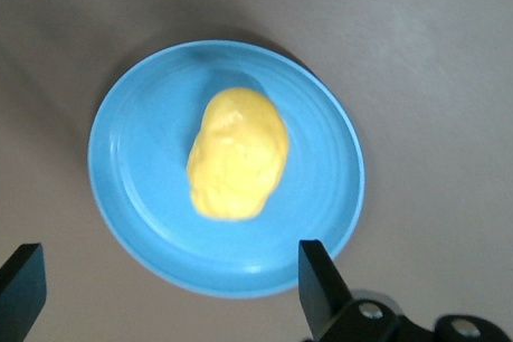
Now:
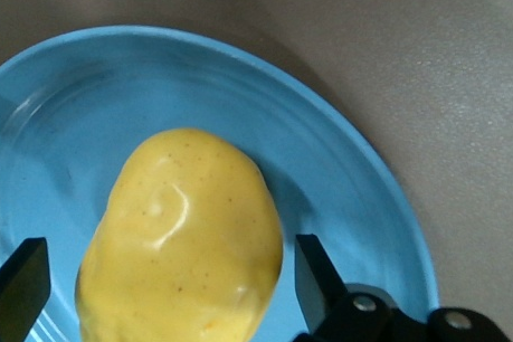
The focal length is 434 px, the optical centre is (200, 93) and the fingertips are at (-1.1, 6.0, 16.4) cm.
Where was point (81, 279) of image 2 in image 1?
[191, 166]
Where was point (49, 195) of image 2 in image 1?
[149, 142]
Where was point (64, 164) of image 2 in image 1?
[158, 123]
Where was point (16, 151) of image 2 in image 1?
[128, 120]
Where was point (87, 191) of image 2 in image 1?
[173, 135]
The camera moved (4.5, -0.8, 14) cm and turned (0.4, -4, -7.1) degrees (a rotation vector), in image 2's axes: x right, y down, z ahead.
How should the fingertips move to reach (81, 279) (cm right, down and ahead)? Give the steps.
Same point in image 1: (191, 166)
Lens distortion: small
With the camera's turn undone = (191, 166) rotated by (-0.4, 4, 7.1) degrees = (212, 169)
Shift in x = 212 − 81 = 131 px
Pixels from centre = 212 − 200 = 12 px
Depth = (focal length × move right − pixels from centre × move ahead) / shift = (434 × 4.5 − 12 × 14) / 131 = (1953 − 168) / 131 = 1785 / 131 = 13.6 cm
Right of the camera = (x − centre x) × depth / focal length = (81 − 200) × 13.6 / 434 = -3.7 cm
Down from the camera = (y − centre y) × depth / focal length = (279 − 93) × 13.6 / 434 = 5.8 cm
Offset = (right, down, depth) − fingertips = (-3.7, 5.8, 13.6) − (-1.1, 6.0, 16.4) = (-2.6, -0.2, -2.8) cm
Would the fingertips close on that exact spot? maybe
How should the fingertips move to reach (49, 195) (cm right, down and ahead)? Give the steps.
Same point in image 1: (149, 142)
Lens distortion: small
With the camera's turn undone = (149, 142) rotated by (-0.4, 4, 7.1) degrees = (174, 140)
Shift in x = 174 − 49 = 125 px
Pixels from centre = 174 − 200 = -26 px
Depth = (focal length × move right − pixels from centre × move ahead) / shift = (434 × 4.5 − (-26) × 14) / 125 = (1953 − (-364)) / 125 = 2317 / 125 = 18.5 cm
Right of the camera = (x − centre x) × depth / focal length = (49 − 200) × 18.5 / 434 = -6.4 cm
Down from the camera = (y − centre y) × depth / focal length = (195 − 93) × 18.5 / 434 = 4.3 cm
Offset = (right, down, depth) − fingertips = (-6.4, 4.3, 18.5) − (-1.1, 6.0, 16.4) = (-5.3, -1.7, 2.1) cm
Would the fingertips close on that exact spot? no
